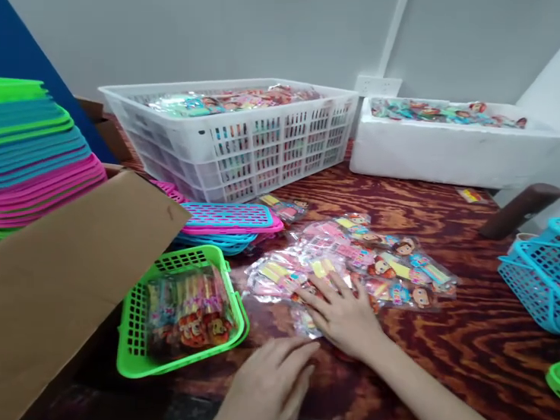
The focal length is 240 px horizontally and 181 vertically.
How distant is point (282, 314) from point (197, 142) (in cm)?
44.7

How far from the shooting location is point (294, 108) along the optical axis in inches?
22.69

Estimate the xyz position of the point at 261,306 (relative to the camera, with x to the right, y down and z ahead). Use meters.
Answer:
(-0.029, 0.227, 0.422)

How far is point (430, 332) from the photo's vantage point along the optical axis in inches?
14.79

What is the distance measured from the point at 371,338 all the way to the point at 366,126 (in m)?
0.677

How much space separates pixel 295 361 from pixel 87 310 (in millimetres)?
233

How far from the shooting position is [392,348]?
303 mm

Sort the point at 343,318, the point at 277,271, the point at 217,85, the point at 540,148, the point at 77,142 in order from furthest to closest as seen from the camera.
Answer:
the point at 217,85
the point at 540,148
the point at 277,271
the point at 343,318
the point at 77,142

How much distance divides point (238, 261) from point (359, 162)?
22.74 inches

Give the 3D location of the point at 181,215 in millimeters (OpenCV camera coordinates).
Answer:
(-152, 12, 390)

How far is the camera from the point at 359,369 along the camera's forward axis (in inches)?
13.35

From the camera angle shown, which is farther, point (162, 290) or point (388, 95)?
point (388, 95)

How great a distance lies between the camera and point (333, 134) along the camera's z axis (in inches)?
29.82

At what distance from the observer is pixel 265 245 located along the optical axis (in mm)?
550

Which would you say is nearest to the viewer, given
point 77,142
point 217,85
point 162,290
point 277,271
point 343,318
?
point 77,142

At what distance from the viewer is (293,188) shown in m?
0.755

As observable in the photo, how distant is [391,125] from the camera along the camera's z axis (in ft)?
2.110

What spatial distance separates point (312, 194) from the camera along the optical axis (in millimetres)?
724

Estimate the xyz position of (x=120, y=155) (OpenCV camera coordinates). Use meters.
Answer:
(-0.534, -0.245, 0.865)

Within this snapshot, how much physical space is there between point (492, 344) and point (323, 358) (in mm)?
281

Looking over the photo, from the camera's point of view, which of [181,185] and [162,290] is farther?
[181,185]

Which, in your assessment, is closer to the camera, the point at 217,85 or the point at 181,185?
the point at 181,185

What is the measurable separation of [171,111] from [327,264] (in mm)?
539
